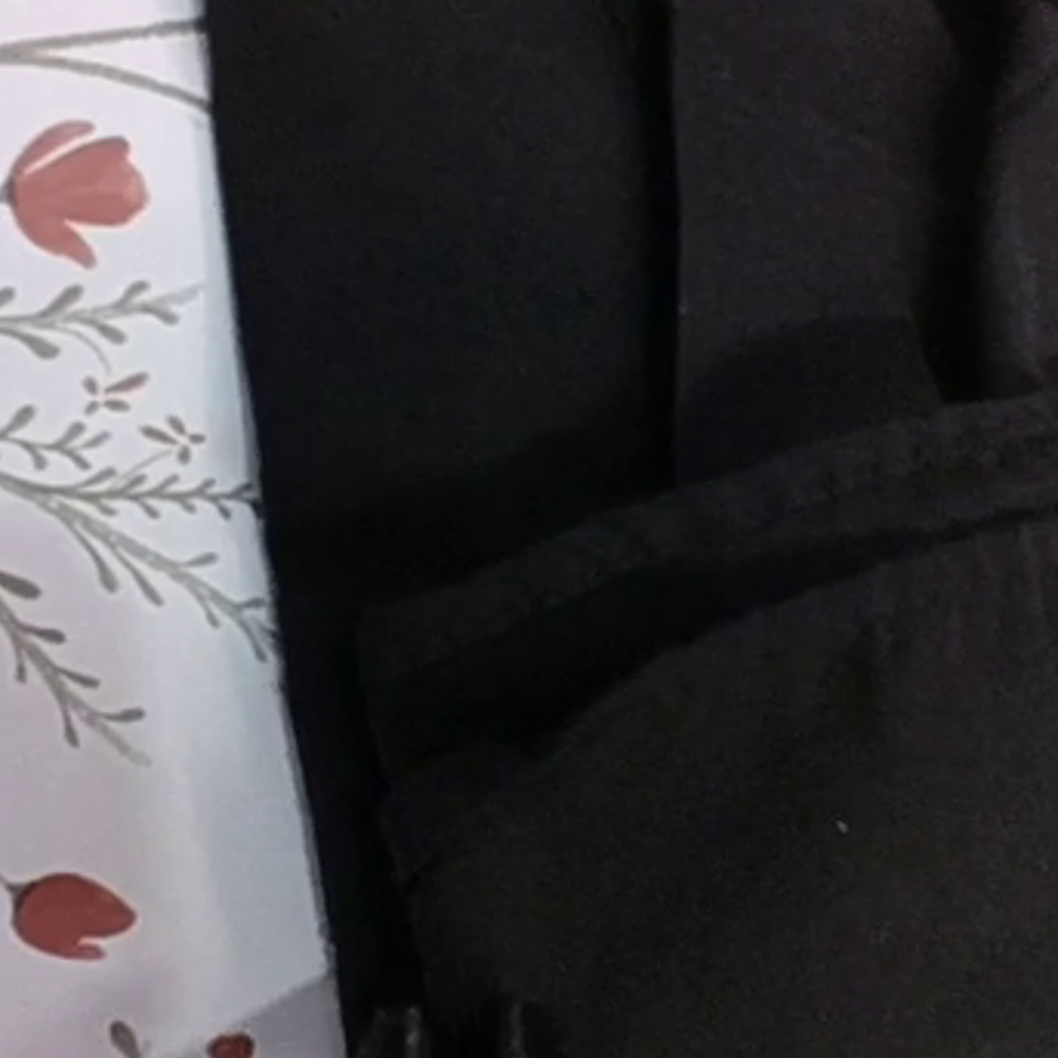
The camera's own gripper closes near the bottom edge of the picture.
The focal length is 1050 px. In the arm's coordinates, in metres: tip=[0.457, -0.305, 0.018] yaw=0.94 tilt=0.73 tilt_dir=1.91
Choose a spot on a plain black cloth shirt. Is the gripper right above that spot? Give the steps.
Plain black cloth shirt: at (825, 695)
Where the gripper would land: (465, 1045)
Gap right in the image ≈ 0.049 m
Gap up in the image ≈ 0.033 m
Image right, in the arm's axes = (cos(yaw), sin(yaw)) = (cos(0.94), sin(0.94)) = (0.590, 0.808)
Image up, in the arm's axes = (-sin(yaw), cos(yaw)) = (-0.808, 0.590)
Move = gap right × image right + gap up × image up = 0.049 × (0.590, 0.808) + 0.033 × (-0.808, 0.590) = (0.002, 0.059) m
Target = tip + move = (0.457, -0.305) + (0.002, 0.059) = (0.459, -0.246) m
Length of the move = √(0.002² + 0.059²) = 0.059 m
Lined up (within 0.02 m)? 0.059 ≥ 0.02, so no
